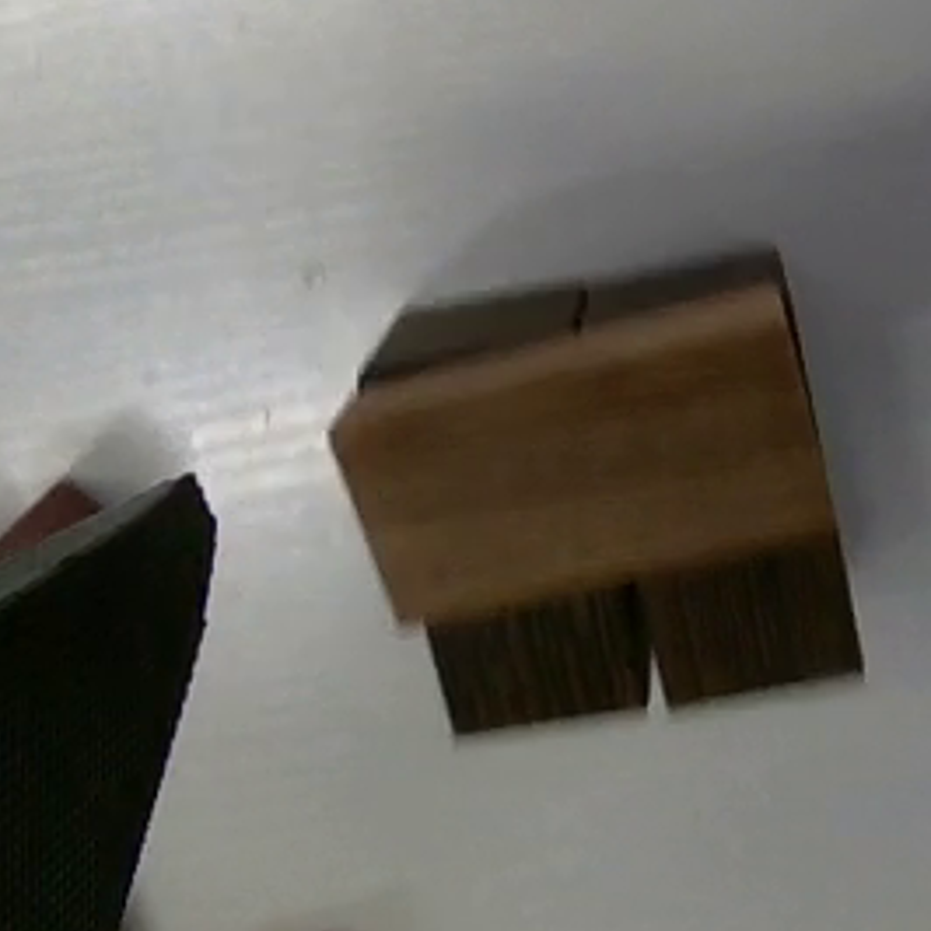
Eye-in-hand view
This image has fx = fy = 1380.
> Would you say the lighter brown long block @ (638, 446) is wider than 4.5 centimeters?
No.
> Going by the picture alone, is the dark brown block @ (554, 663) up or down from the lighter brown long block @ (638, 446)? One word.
down
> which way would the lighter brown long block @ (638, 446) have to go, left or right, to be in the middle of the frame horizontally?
left
